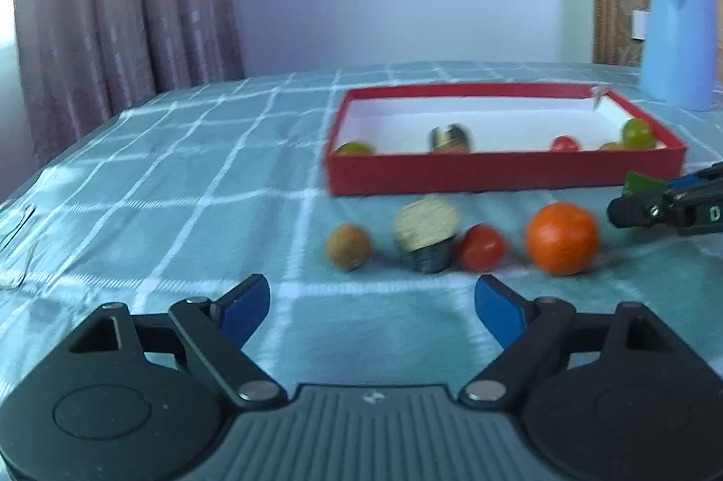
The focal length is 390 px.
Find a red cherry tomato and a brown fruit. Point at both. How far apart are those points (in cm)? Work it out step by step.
Red cherry tomato: at (483, 247), depth: about 19.9 cm
Brown fruit: at (348, 245), depth: about 20.6 cm
Gap in the image plane: about 7.2 cm
Depth gap = 20.6 - 19.9 = 0.7 cm
Straight-line distance = sqrt(gap in the image plane^2 + depth gap^2) = sqrt(7.2^2 + 0.7^2) = 7.2 cm
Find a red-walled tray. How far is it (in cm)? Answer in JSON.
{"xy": [394, 118], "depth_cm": 42.4}
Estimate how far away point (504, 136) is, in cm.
36.7
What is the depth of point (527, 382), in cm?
6.3
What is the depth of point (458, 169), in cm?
26.9
